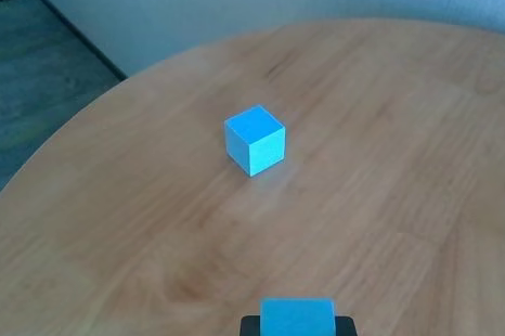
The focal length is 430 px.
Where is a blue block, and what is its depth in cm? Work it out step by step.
Location: (255, 137)
Endpoints: (242, 113), (269, 166)
Size in pixels = √((269 - 242)² + (166 - 113)²) = 59 px
True size ≈ 4.1 cm
Depth = focal length · true size / size in pixels = 430 · 4.1 / 59 = 29.9 cm
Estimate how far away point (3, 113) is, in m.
1.517
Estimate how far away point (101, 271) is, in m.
0.256
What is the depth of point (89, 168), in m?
0.304
